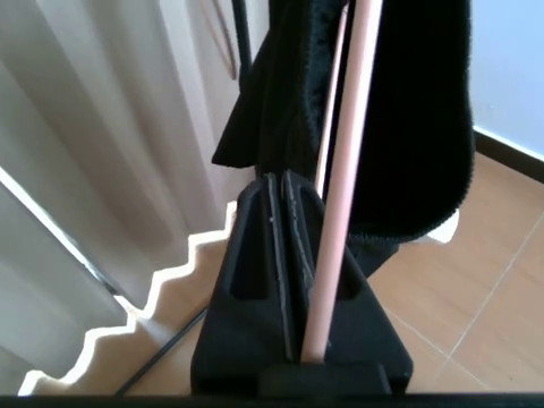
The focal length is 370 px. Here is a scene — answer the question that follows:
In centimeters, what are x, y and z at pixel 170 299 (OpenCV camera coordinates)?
(-34.9, 33.0, 124.9)

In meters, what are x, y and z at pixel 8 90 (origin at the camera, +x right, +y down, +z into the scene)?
(-0.445, -0.193, 0.595)

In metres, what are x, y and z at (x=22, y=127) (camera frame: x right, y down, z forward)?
(-0.454, -0.139, 0.642)

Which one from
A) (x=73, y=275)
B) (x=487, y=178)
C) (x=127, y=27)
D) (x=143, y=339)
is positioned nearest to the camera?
(x=127, y=27)

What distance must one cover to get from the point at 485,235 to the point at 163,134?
1173 mm

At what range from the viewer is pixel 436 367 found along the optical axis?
1.137m

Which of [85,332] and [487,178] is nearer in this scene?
[85,332]

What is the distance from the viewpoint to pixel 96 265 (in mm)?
962

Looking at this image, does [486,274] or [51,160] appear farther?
[486,274]

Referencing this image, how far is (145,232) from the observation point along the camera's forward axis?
1042 mm

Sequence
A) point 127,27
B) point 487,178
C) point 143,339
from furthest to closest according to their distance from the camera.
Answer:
1. point 487,178
2. point 143,339
3. point 127,27

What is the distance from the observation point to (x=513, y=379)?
110.2 cm

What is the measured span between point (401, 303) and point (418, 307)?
5.4cm

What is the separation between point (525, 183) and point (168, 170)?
4.373 ft

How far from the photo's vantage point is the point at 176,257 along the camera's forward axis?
1.219 m

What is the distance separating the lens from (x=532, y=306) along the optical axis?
1220 millimetres

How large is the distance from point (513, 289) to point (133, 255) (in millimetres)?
1229

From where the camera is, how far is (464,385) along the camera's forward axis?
3.612 ft

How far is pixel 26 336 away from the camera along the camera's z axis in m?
0.904

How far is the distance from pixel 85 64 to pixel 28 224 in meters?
0.360

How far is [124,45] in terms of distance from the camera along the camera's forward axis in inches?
27.65

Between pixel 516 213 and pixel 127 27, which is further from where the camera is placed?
pixel 516 213

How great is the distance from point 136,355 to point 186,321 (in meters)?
0.184
